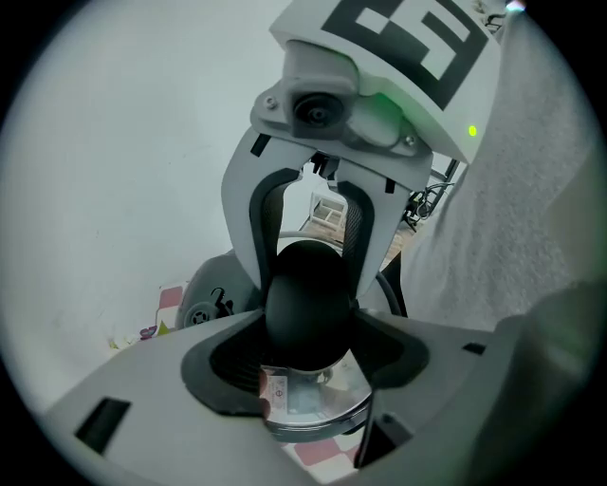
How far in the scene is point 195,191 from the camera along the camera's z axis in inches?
14.05

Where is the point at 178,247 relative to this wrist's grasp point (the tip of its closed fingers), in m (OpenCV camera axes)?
(-0.394, -0.033, 0.248)

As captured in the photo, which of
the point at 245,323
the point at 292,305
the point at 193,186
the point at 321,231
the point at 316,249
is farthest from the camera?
the point at 321,231

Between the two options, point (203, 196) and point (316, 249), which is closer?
point (316, 249)

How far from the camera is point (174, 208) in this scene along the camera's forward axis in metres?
0.312

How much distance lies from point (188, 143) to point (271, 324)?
18.31 inches

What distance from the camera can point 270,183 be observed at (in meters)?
0.092

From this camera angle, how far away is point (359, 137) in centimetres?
6.5

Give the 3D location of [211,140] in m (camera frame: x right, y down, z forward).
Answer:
(-0.277, -0.303, 0.332)

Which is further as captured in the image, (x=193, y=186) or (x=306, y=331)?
(x=193, y=186)

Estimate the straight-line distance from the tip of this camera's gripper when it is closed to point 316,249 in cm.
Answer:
4.7

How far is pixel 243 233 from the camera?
10.2 centimetres

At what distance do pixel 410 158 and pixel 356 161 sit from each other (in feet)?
0.128

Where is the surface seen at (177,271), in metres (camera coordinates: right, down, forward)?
(-0.408, 0.101, 0.368)

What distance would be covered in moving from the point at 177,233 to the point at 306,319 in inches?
18.30

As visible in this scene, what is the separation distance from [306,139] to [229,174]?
2.31 inches

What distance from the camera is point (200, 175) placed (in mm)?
351

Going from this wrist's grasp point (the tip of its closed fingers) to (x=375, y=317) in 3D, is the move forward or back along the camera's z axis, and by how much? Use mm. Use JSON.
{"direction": "back", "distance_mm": 43}

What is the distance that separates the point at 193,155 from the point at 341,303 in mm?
484

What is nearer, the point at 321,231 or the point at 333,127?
the point at 333,127

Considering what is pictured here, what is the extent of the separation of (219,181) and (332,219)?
1.578m

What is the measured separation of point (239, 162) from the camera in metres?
0.087

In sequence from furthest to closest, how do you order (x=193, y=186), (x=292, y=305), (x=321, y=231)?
(x=321, y=231), (x=193, y=186), (x=292, y=305)

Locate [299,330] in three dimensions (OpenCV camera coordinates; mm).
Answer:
(-3, 53, 76)

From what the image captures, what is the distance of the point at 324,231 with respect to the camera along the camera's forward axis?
1747 mm

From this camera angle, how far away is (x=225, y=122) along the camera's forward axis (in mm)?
341

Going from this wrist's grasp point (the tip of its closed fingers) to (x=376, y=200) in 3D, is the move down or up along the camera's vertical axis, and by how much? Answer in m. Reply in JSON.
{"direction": "up", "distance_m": 0.082}
